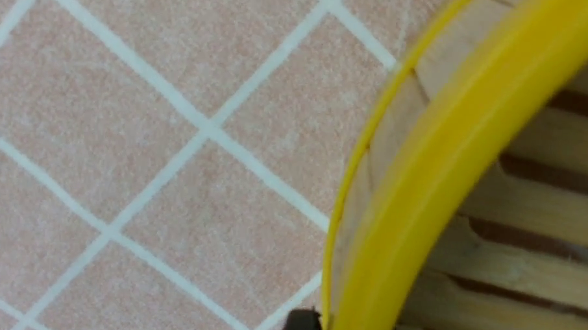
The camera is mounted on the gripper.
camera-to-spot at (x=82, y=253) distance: 15.8 cm
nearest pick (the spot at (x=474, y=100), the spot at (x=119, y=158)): The spot at (x=474, y=100)
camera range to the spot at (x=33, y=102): 14.4 cm
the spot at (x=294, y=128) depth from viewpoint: 14.0 cm
